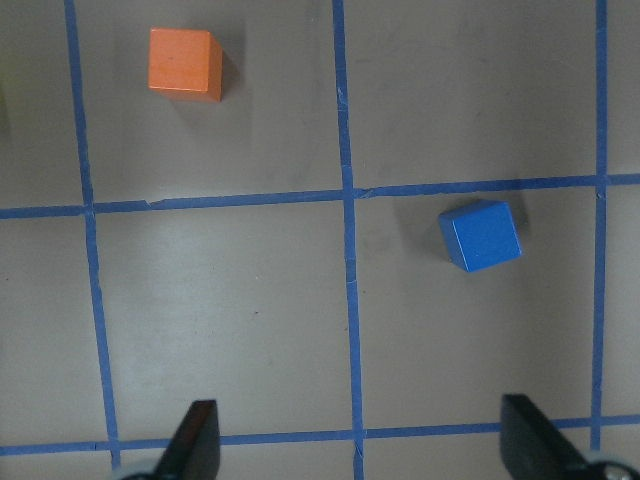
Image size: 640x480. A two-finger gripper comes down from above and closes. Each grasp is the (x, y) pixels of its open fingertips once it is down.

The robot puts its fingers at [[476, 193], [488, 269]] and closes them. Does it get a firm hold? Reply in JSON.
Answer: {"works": true}

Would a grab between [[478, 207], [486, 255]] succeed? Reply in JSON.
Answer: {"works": false, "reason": "too_narrow"}

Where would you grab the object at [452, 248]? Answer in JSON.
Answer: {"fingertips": [[455, 197], [492, 272]]}

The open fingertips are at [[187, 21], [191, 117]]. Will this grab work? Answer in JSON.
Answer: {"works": true}

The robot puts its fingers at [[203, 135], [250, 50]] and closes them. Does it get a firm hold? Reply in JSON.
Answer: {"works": false, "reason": "slips"}

